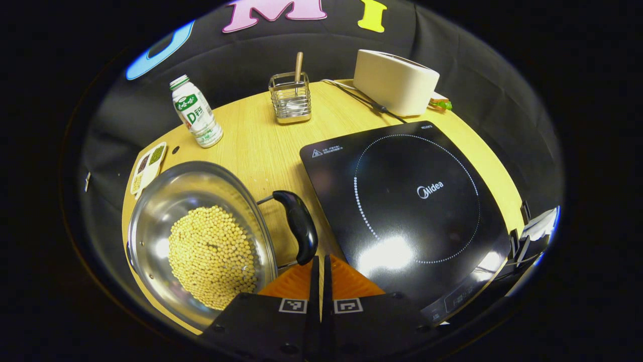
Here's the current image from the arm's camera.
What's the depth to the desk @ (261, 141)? 11.3 inches
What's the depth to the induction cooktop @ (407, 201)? 6.2 inches
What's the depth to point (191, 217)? 7.3 inches
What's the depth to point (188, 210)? 7.5 inches
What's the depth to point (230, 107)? 15.0 inches
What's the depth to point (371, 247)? 5.3 inches
